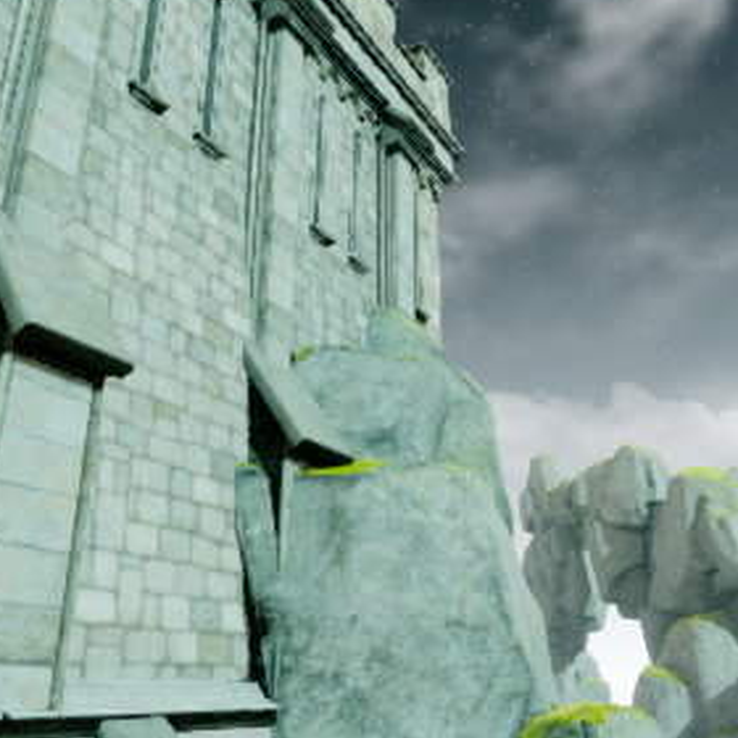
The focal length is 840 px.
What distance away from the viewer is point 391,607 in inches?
306

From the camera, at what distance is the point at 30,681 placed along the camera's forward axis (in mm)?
5296

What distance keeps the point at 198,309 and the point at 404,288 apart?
4.67 metres

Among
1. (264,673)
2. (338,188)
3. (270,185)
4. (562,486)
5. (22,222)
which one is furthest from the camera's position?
(562,486)

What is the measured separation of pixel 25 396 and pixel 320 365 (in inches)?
172

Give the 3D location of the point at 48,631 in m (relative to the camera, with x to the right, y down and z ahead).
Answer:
(-2.04, 1.65, 5.46)

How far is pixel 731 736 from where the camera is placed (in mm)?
43471

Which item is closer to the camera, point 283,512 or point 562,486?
point 283,512

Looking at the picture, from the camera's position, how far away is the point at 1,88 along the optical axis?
6527 mm

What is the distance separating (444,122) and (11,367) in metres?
11.3

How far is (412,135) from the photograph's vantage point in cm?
1286

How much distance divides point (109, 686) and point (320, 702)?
6.75 feet

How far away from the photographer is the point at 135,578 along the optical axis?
21.8ft

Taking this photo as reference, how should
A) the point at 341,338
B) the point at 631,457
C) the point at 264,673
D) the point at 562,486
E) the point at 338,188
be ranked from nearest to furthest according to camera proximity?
the point at 264,673, the point at 341,338, the point at 338,188, the point at 631,457, the point at 562,486

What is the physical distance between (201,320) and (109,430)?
1.78m

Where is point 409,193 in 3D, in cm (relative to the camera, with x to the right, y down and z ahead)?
(63, -278, 1303)

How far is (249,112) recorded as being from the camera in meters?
9.77

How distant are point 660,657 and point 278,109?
47.1 meters

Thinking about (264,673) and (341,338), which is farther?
(341,338)

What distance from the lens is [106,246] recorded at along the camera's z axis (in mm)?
7217

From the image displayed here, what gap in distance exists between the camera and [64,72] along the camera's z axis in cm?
691

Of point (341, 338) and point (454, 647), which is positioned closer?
point (454, 647)

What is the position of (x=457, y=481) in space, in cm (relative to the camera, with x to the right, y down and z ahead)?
(87, 108, 848)
